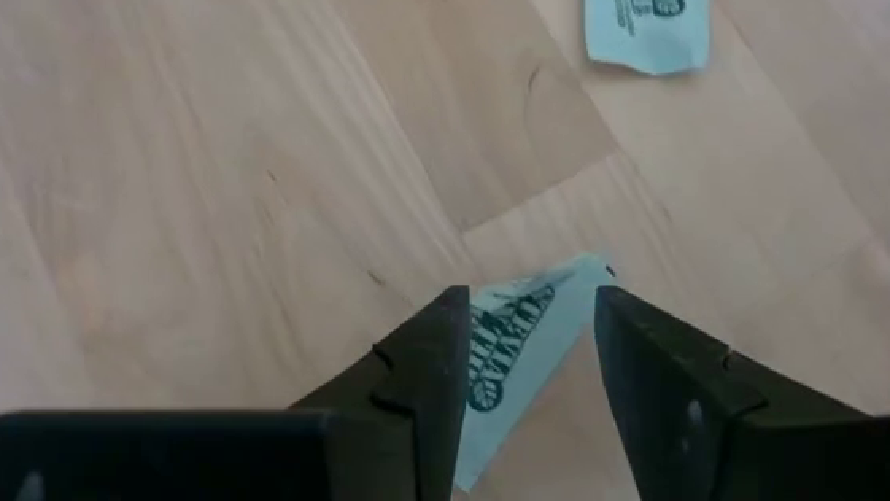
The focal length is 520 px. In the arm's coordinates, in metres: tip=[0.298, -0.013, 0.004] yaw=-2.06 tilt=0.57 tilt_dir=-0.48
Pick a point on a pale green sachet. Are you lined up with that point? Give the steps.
Pale green sachet: pixel (510, 337)
Spot straight below the gripper: (523, 310)
Error right in the image ≈ -0.003 m
Error up in the image ≈ -0.006 m
Image right, in the arm's axes = (cos(yaw), sin(yaw)) = (cos(-2.06), sin(-2.06)) = (-0.470, -0.883)
Image up, in the arm's axes = (-sin(yaw), cos(yaw)) = (0.883, -0.470)
Move = error right × image right + error up × image up = -0.003 × (-0.470, -0.883) + (-0.006) × (0.883, -0.470) = (-0.004, 0.005) m
Goal = tip + move = (0.298, -0.013) + (-0.004, 0.005) = (0.294, -0.008) m
Distance to move = √((-0.004)² + 0.005²) = 0.006 m
Lined up (within 0.02 m)? 0.006 < 0.02, so yes
